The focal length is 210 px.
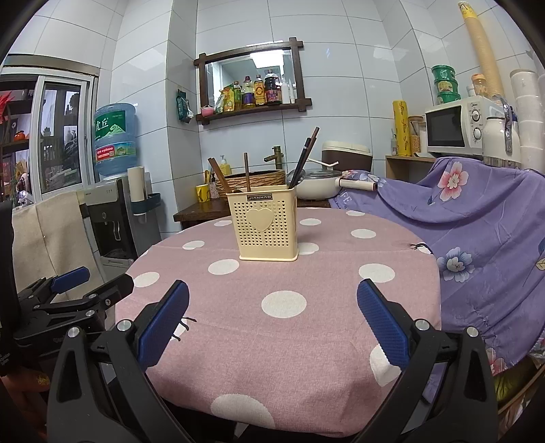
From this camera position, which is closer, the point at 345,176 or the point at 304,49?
the point at 345,176

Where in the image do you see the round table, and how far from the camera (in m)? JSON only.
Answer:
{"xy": [272, 290], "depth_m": 0.348}

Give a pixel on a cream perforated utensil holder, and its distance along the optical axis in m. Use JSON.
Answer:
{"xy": [266, 227], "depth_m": 0.432}

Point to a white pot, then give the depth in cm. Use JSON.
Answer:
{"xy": [316, 187], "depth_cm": 92.5}

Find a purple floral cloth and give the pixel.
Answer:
[477, 232]

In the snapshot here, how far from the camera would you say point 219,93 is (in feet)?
4.153

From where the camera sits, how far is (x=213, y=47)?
1126 mm

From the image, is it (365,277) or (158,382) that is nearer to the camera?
(158,382)

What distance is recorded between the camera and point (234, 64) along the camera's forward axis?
118.6cm

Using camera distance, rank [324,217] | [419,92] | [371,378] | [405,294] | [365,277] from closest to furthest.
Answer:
[371,378]
[405,294]
[365,277]
[324,217]
[419,92]

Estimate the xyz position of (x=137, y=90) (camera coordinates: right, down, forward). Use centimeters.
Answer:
(-81.3, -77.7, 88.8)

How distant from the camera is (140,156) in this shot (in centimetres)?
100.9

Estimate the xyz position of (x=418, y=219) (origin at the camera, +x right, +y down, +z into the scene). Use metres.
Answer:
(0.544, 0.001, 0.643)

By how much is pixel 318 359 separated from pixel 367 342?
0.065 metres

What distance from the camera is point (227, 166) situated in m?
1.325

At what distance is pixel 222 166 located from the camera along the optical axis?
1.314 meters

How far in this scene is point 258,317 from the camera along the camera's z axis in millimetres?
285

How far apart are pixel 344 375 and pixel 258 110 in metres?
1.360

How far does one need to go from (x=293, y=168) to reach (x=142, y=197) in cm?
93.3

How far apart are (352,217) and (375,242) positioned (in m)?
0.217

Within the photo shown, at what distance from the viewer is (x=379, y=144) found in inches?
48.65
